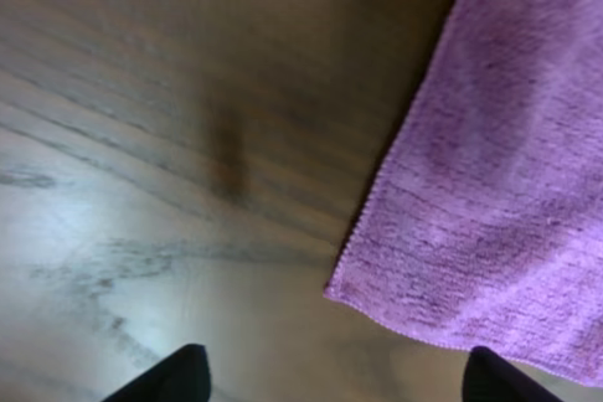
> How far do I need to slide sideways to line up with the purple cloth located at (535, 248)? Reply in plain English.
Compared with the fingertips, the purple cloth sits off to the side by 8.6 centimeters right.
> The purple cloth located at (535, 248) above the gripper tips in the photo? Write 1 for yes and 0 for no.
1.
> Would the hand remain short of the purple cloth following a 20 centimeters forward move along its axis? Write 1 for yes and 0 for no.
0
